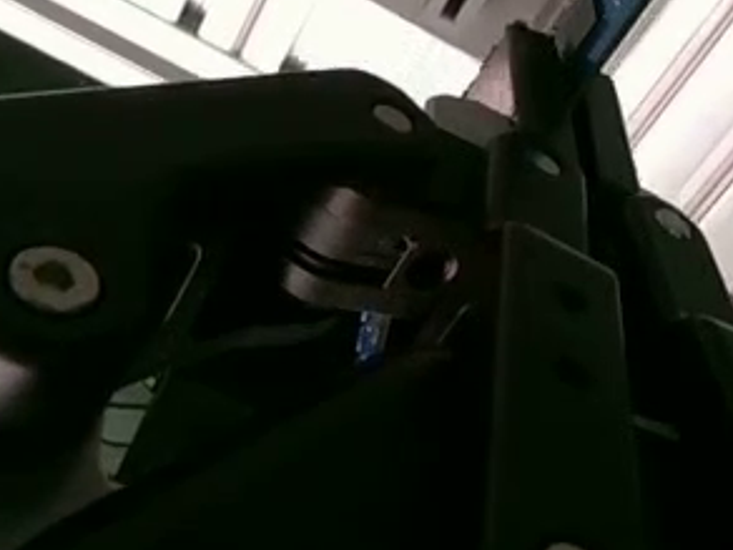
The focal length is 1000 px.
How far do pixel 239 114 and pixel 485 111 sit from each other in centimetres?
4.7

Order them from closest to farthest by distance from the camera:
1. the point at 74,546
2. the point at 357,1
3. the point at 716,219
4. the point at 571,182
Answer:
the point at 74,546 → the point at 571,182 → the point at 357,1 → the point at 716,219

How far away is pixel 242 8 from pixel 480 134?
9.54 inches

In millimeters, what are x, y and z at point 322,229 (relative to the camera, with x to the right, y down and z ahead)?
(-5, -5, 108)

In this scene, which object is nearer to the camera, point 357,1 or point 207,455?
point 207,455

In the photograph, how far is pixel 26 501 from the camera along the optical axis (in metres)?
0.07

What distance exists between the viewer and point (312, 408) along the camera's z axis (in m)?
0.08

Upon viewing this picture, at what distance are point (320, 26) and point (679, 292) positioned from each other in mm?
262

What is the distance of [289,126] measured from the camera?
0.10m

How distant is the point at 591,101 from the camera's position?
0.14m

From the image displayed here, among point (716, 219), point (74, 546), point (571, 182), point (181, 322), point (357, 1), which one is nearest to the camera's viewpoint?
point (74, 546)

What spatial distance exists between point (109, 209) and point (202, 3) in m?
0.29

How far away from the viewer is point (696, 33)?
1.071ft

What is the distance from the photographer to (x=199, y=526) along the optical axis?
0.222ft

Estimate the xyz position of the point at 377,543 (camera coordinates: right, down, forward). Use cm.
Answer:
(0.1, 1.9, 7.2)

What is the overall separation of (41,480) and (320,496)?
0.79 inches

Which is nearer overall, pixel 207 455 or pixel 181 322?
pixel 207 455

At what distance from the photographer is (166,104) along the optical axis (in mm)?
98

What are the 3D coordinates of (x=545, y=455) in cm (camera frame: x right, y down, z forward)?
(1.4, 1.3, 7.5)

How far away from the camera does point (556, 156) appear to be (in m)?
0.12

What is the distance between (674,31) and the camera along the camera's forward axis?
0.33m

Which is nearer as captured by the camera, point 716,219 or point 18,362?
point 18,362
